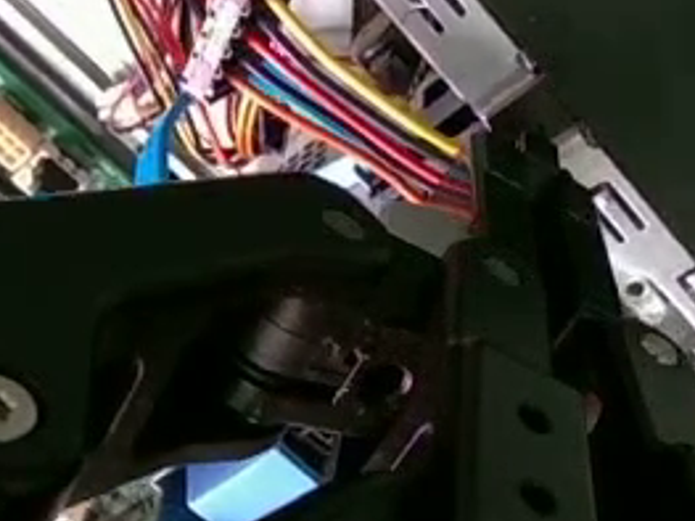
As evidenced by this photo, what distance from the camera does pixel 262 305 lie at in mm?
109

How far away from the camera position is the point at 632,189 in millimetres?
167

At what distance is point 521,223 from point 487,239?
0.012m

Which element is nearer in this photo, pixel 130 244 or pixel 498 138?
pixel 130 244

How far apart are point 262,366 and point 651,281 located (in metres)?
0.097

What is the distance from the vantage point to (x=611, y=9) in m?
0.148

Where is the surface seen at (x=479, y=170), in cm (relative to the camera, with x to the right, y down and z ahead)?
(1.9, -1.3, 14.7)

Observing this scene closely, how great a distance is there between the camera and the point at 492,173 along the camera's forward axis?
14.7 cm

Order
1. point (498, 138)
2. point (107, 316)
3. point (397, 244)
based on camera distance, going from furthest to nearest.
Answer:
1. point (498, 138)
2. point (397, 244)
3. point (107, 316)

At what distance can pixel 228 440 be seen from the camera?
119mm

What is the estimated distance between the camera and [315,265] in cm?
10.9

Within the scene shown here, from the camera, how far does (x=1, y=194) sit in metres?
0.348

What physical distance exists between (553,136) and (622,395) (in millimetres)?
62

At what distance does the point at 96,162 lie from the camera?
350 mm

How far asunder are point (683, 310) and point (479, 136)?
53 millimetres

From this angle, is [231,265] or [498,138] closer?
[231,265]

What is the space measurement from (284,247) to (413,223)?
1.25 inches

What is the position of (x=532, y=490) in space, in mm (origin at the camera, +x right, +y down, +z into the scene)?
(15, 19, 84)

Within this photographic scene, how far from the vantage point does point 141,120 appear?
336 millimetres

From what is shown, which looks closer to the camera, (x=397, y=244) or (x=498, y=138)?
(x=397, y=244)

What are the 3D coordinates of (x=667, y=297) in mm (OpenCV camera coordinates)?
(56, 6, 179)

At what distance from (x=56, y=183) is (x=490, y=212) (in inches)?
9.22

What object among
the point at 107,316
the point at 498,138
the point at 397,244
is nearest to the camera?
the point at 107,316
